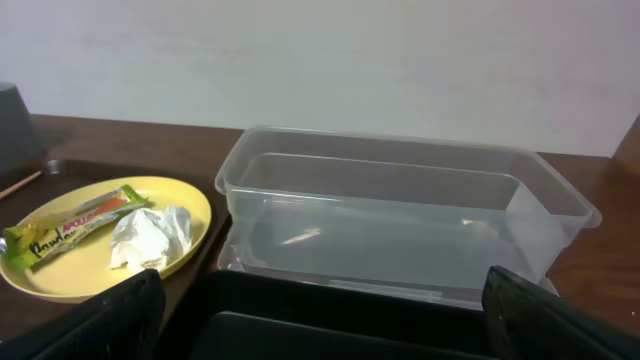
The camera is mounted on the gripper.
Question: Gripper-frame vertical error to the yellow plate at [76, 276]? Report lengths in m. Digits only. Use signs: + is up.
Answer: -0.131

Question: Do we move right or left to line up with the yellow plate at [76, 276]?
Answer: left

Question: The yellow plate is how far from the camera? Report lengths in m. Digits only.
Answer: 0.293

